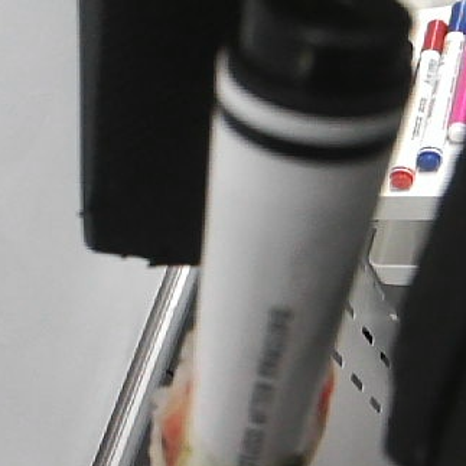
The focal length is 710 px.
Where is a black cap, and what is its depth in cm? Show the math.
Pixel: (316, 56)
Edge pixels: (231, 57), (409, 57)
Span in the image = 409 - 231 = 178 px
Real span ≈ 1.3 cm
Distance from the camera = focal length * real span / span in the image = 710 * 1.3 / 178 = 5.2 cm
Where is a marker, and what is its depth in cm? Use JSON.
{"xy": [409, 152], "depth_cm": 48.7}
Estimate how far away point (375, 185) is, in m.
0.060
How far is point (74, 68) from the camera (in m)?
0.268
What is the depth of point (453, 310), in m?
0.054
